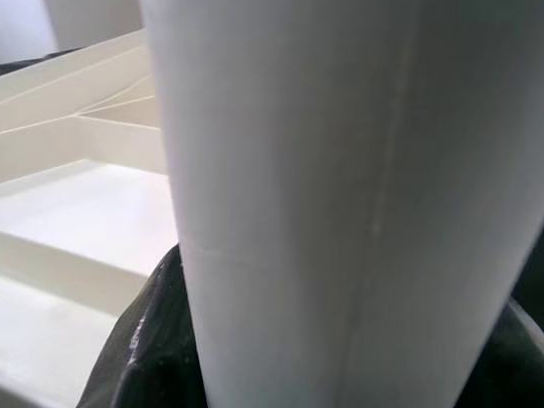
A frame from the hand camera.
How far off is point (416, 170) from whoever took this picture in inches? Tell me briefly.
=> Roughly 2 inches from the viewpoint.
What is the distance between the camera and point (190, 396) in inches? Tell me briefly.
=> Around 2 inches.
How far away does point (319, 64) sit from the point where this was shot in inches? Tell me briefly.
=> Maybe 2 inches.
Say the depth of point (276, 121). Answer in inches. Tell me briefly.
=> Roughly 2 inches.
